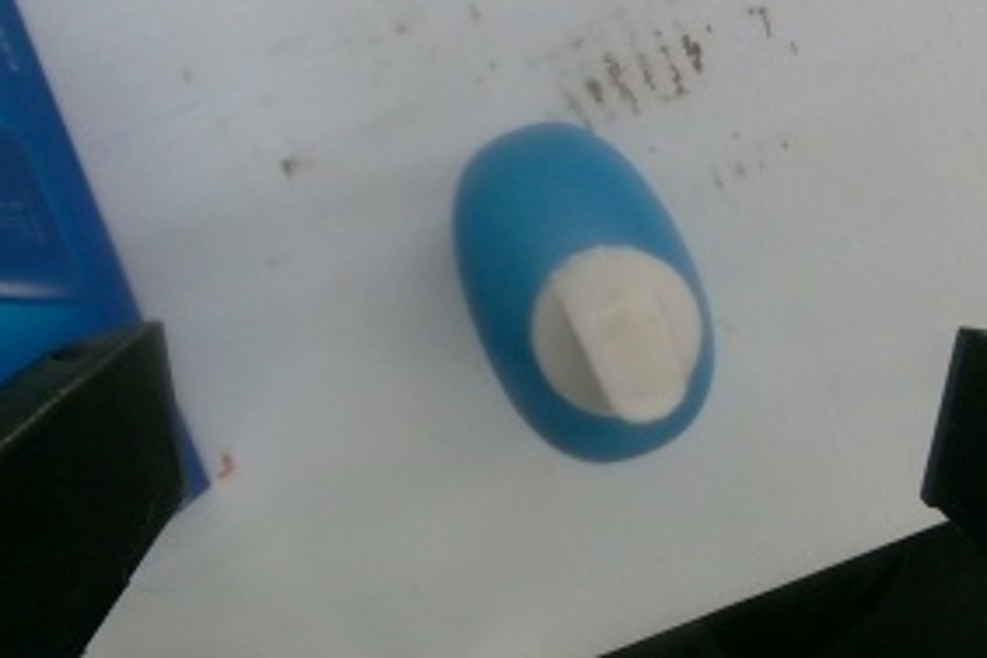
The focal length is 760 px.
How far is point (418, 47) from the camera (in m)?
0.325
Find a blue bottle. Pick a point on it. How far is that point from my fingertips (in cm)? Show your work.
Where the fingertips would meet: pixel (541, 373), depth ≈ 11.4 cm
Blue bottle: pixel (586, 302), depth ≈ 14.2 cm
Forward = object depth - fingertip depth = 14.2 - 11.4 = 2.8 cm
Right of the fingertips ≈ 1.1 cm
Down from the fingertips ≈ -1.1 cm
Total distance = sqrt(forward^2 + right^2 + down^2) = sqrt(2.8^2 + 1.1^2 + (-1.1)^2) = 3.2 cm
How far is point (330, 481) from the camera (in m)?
0.341
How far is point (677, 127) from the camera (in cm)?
32.8
